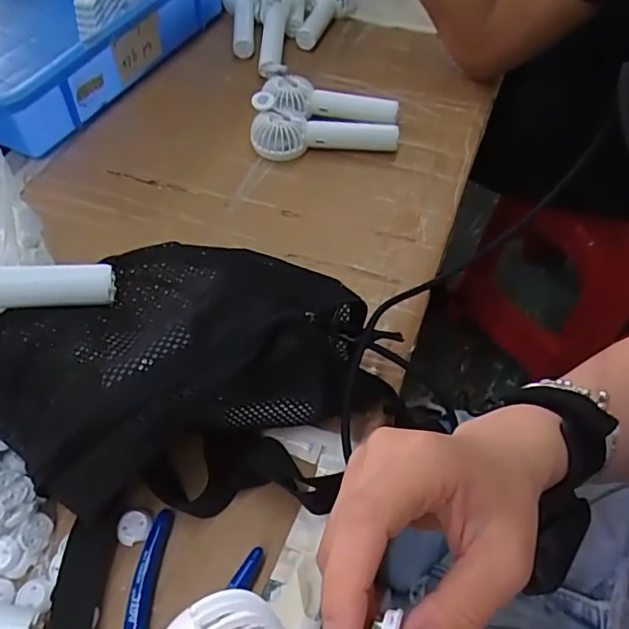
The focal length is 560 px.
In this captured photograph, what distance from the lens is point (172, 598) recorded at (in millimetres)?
323

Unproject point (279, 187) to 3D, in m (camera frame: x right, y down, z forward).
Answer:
(-0.032, -0.119, 0.522)

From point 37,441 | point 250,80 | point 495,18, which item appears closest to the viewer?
point 37,441

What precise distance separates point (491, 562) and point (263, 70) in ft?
1.864

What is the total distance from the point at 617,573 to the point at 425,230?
293mm

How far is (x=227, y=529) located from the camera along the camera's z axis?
0.349m

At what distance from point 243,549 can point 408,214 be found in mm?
317

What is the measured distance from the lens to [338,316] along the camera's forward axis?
356mm

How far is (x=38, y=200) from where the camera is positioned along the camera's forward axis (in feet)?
1.695

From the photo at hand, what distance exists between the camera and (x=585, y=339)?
107.3cm

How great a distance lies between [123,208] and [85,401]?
260mm

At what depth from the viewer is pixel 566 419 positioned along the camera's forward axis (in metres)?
0.272

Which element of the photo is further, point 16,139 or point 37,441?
point 16,139

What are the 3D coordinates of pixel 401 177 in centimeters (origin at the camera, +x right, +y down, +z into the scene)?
(8.5, -13.4, 54.4)

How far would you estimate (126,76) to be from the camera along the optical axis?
1.995 ft

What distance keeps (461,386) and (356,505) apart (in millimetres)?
1119

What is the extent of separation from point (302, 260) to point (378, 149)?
166 mm

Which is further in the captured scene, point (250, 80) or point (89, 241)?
point (250, 80)

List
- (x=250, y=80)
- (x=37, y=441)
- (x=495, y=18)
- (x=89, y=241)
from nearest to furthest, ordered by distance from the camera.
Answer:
(x=37, y=441) < (x=89, y=241) < (x=495, y=18) < (x=250, y=80)

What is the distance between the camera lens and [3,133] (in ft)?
1.765

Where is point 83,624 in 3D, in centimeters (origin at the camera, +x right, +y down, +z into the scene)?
(-12.9, 17.4, 31.3)

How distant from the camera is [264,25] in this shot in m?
0.671
